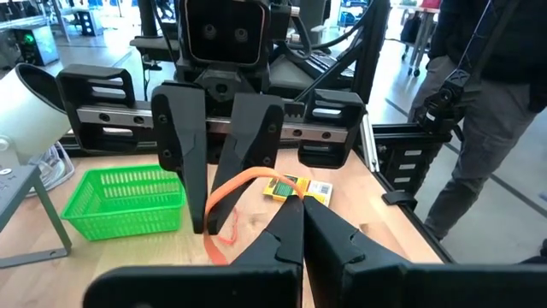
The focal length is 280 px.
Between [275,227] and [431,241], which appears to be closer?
[275,227]

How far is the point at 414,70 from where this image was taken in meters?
3.866

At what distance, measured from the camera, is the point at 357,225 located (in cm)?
44.2

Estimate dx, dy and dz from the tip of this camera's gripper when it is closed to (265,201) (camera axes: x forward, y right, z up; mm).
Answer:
(372, -28, -58)

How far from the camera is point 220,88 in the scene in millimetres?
178

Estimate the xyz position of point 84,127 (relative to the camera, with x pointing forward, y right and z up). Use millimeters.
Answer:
(173, -121, 19)

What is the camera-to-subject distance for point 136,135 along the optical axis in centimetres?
18.9

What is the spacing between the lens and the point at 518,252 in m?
1.450

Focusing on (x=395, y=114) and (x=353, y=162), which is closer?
(x=353, y=162)

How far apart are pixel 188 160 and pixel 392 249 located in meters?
0.370

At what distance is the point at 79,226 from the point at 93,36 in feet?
19.095

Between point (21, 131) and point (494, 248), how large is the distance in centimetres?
194.4

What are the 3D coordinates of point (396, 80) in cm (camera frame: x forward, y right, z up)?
(388.8, 169.6, 107.3)

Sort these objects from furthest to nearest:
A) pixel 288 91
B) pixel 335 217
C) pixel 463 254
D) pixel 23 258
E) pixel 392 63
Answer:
pixel 392 63
pixel 463 254
pixel 288 91
pixel 23 258
pixel 335 217

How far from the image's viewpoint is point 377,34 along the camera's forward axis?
0.533 m

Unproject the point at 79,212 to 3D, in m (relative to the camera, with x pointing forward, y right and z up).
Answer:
(0.378, -0.271, -0.077)

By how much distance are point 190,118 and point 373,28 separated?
0.499 m

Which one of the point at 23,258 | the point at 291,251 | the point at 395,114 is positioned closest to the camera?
the point at 291,251

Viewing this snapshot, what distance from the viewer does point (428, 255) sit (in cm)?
39.9

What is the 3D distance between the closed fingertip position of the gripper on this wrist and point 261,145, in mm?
67

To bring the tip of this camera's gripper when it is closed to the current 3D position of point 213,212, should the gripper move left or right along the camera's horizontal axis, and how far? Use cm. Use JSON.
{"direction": "left", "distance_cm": 3.8}

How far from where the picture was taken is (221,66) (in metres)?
0.179

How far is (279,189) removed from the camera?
19.50 inches

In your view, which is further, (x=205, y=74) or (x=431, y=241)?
(x=431, y=241)

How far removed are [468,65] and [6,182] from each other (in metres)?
0.849

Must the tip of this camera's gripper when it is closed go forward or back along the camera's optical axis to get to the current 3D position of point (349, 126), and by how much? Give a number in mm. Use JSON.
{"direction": "forward", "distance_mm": 75}

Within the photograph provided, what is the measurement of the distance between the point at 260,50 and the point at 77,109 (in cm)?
11.6
